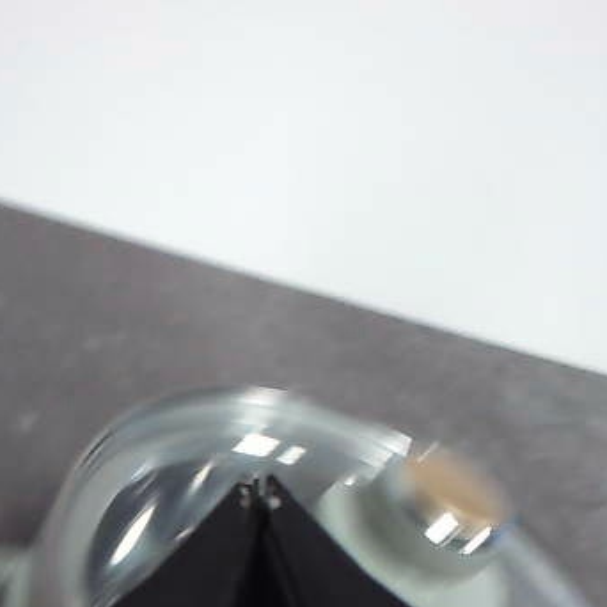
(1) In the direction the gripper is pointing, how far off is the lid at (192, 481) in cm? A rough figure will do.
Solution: Something like 19 cm.
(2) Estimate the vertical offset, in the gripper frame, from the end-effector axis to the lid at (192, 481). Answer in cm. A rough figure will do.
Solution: Shift 11 cm down.
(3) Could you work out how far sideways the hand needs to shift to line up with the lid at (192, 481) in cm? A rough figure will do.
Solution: It comes to 3 cm left.
